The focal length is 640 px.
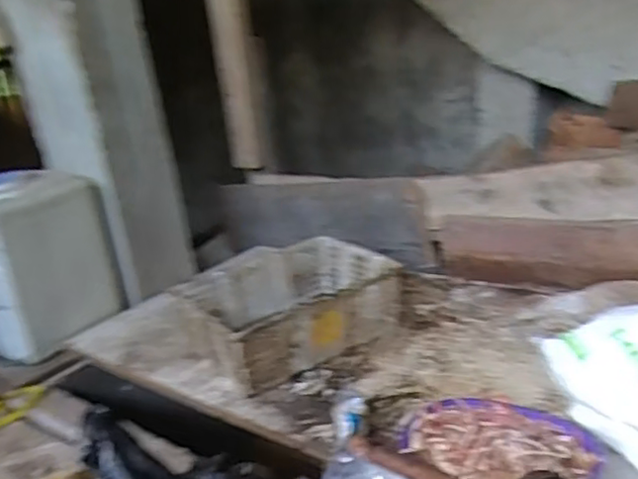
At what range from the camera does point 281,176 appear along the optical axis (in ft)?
6.948

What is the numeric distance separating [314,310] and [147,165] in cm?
75.1

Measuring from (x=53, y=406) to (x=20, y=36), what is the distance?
97.0 cm

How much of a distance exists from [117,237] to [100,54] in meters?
0.490

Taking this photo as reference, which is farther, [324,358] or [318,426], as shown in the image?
[324,358]

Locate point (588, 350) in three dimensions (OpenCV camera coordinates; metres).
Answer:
(0.449, 0.186, 1.070)

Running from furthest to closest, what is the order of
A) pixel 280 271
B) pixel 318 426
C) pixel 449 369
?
1. pixel 280 271
2. pixel 449 369
3. pixel 318 426

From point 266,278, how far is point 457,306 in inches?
19.57

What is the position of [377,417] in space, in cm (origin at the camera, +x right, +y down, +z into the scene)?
(11.2, 34.0, 122.9)

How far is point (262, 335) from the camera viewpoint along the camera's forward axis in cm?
131.4

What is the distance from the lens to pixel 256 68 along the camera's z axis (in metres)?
2.022

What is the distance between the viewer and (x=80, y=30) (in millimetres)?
1621

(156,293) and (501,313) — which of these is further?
(156,293)

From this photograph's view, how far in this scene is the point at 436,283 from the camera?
173.7 centimetres

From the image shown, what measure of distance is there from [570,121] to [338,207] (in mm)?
1264

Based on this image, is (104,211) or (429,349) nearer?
(429,349)

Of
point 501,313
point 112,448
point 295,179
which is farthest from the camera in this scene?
point 295,179

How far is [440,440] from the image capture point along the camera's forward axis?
3.368ft

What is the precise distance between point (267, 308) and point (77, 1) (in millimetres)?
908

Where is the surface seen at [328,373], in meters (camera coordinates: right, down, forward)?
(0.022, 0.294, 1.408)

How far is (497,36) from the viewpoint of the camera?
2.674 metres

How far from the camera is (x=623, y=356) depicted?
1.049 meters

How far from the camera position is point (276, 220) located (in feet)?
7.078
